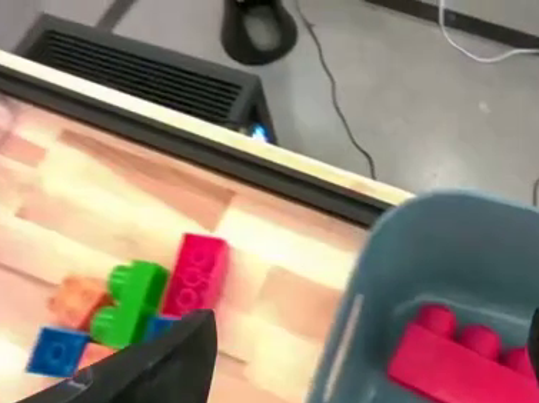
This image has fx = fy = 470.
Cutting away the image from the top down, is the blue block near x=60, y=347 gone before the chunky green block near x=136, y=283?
no

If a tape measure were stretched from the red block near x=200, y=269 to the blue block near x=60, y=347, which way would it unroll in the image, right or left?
left

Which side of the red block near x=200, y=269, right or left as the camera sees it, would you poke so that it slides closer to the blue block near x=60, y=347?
right

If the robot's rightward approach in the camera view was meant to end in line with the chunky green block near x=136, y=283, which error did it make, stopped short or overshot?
overshot

